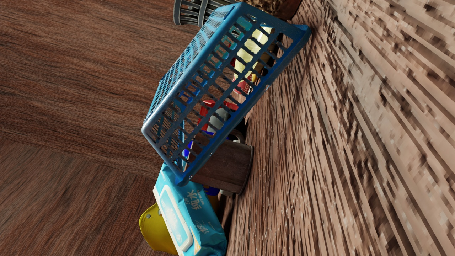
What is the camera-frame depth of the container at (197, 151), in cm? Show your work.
Edge pixels: (203, 128), (209, 195)
Real size across the view ≈ 14.3 cm
Apparent size = √((209 − 203)² + (195 − 128)²) = 67 px
Focal length ≈ 330 px
Distance = focal length × real size / apparent size = 330 × 14.3 / 67 = 70.4 cm
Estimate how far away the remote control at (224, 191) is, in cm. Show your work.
Edge pixels: (233, 141), (226, 196)
Real size across the view ≈ 11.2 cm
Apparent size = √((233 − 226)² + (196 − 141)²) = 55 px
Distance = focal length × real size / apparent size = 330 × 11.2 / 55 = 67.2 cm
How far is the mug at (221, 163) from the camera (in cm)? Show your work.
Edge pixels: (189, 154), (249, 171)
Real size across the view ≈ 11.2 cm
Apparent size = √((249 − 189)² + (171 − 154)²) = 62 px
Distance = focal length × real size / apparent size = 330 × 11.2 / 62 = 59.6 cm
